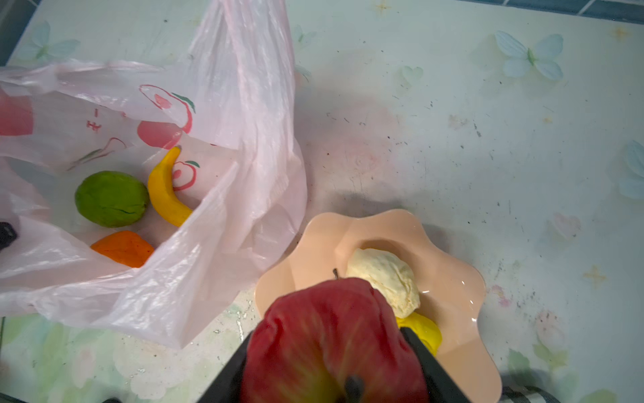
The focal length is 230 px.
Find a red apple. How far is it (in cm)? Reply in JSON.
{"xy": [324, 331], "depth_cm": 7.1}
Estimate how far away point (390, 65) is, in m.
0.374
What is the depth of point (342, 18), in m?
0.399
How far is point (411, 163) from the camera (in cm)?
33.8
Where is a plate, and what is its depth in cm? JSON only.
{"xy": [314, 244], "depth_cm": 27.1}
